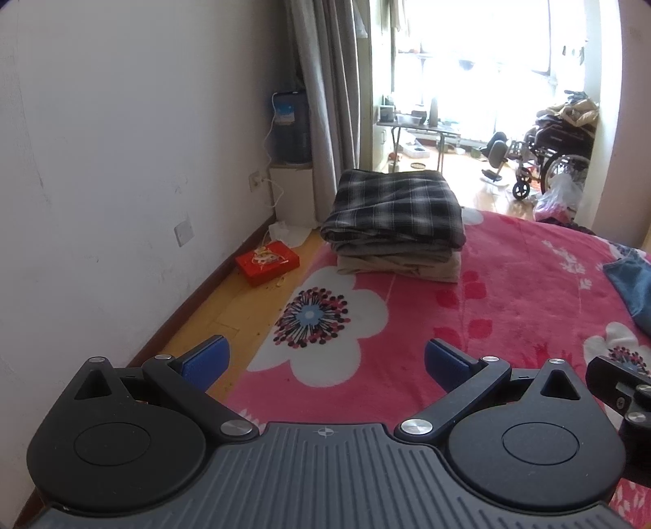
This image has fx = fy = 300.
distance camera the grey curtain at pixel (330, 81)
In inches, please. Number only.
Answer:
50.6
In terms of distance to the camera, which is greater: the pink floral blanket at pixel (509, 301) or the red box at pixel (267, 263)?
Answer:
red box
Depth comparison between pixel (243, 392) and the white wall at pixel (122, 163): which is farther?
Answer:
white wall at pixel (122, 163)
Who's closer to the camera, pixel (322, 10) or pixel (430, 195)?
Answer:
pixel (430, 195)
